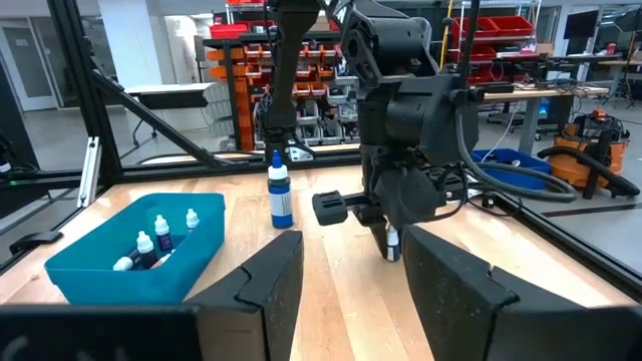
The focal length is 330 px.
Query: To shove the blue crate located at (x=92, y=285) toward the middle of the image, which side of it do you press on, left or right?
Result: left
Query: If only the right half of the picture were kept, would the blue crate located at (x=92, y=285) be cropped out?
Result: yes
